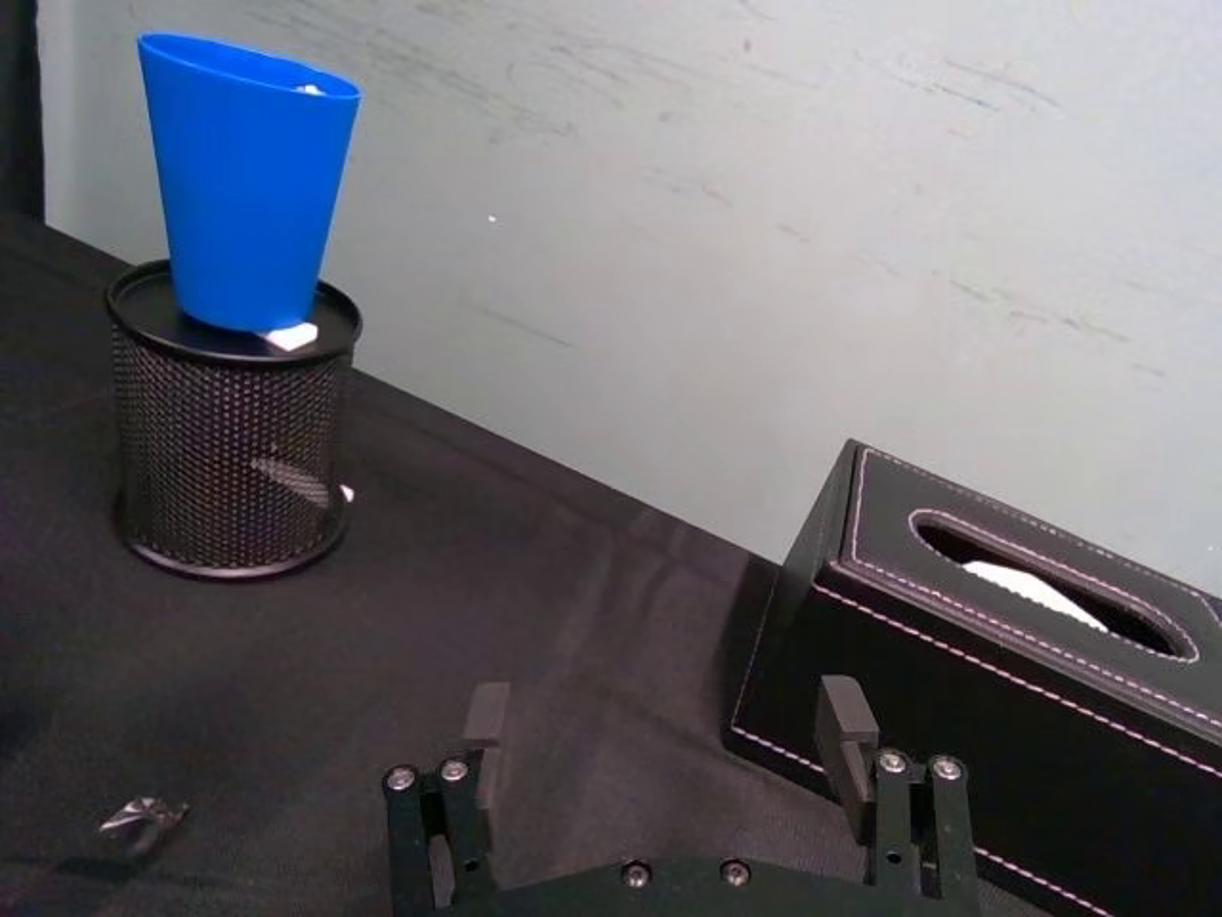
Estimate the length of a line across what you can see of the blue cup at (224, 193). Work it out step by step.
Actual span ≈ 9.5 cm
Edges: (200, 320), (253, 50)
Apparent span = sqrt((253 - 200)^2 + (320 - 50)^2) = 275 px
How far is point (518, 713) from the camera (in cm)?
27.6
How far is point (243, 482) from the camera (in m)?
0.267
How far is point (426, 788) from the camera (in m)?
0.138
